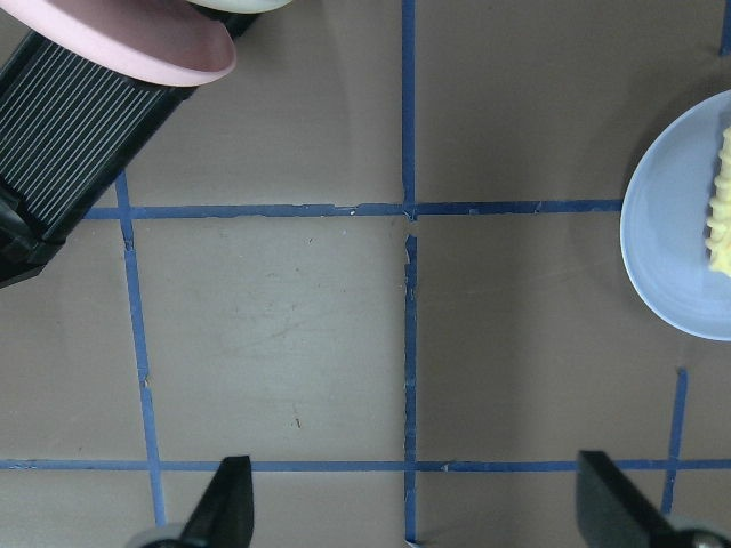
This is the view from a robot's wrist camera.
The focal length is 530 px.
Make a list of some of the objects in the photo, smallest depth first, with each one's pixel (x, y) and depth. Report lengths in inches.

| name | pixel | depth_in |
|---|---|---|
| pink plate | [170, 42] | 12.0 |
| white plate | [665, 211] | 17.0 |

